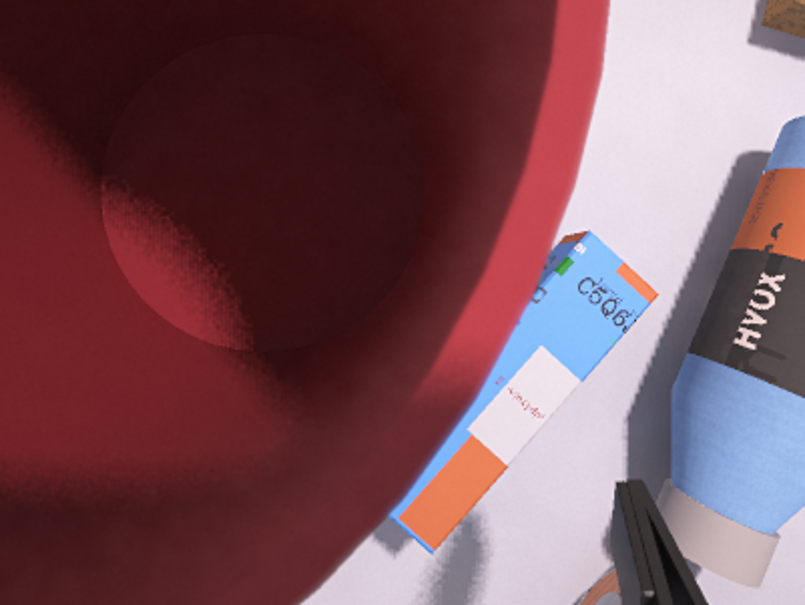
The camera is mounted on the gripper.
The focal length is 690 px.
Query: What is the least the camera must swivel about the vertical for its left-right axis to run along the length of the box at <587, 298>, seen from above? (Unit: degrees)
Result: 48 deg
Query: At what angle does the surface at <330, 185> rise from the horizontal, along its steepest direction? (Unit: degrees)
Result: 0 deg
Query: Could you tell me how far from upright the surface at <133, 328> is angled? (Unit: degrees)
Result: 4 deg
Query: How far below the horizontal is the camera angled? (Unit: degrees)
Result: 87 deg
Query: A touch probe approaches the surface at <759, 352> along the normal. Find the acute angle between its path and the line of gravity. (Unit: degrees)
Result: 42 deg
